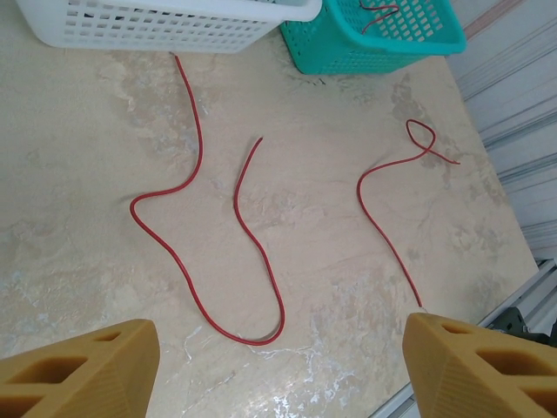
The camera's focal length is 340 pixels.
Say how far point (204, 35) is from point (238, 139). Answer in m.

My estimate is 0.101 m.

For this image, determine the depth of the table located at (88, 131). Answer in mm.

Approximately 275 mm.

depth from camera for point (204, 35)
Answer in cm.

I'd estimate 30.2 cm.

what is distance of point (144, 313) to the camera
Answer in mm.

Looks like 257 mm.

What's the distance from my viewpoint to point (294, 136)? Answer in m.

That's 0.392 m.

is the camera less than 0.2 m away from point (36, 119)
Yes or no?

no

